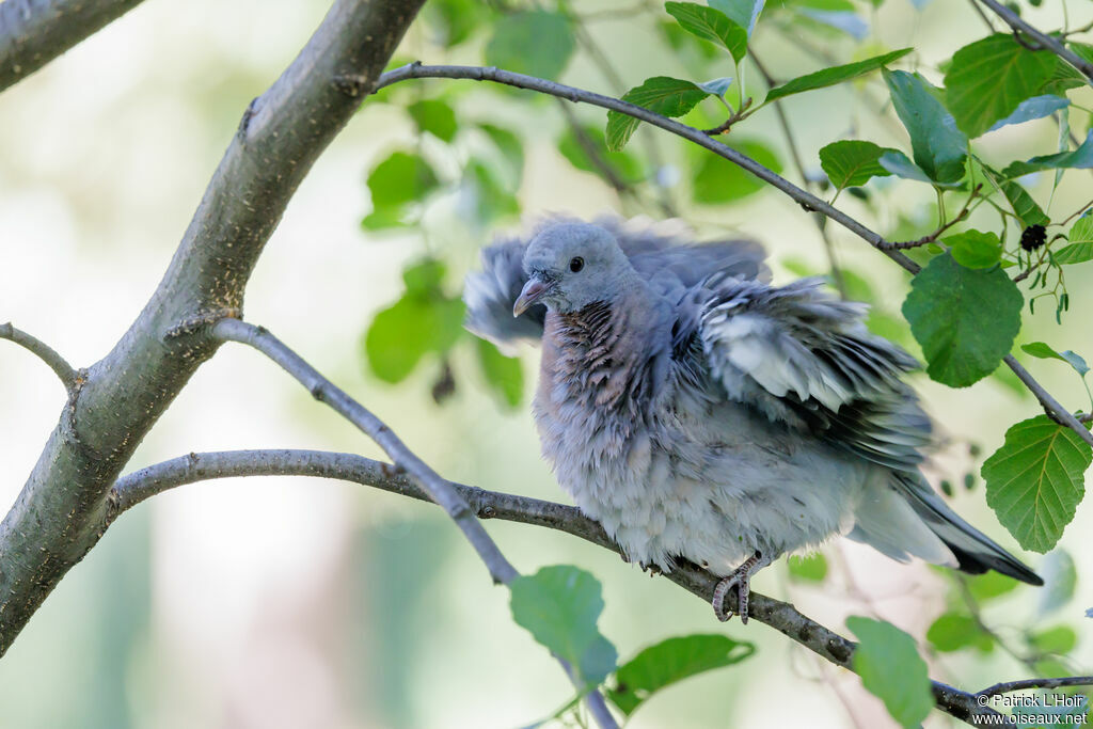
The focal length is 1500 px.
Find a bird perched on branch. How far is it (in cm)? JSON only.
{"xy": [718, 403], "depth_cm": 85.9}
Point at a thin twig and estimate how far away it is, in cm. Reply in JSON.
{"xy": [804, 176], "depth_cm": 89.8}
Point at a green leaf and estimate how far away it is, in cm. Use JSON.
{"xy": [834, 75], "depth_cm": 67.4}
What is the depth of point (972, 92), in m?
0.619
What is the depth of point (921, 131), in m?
0.660
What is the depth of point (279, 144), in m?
0.651
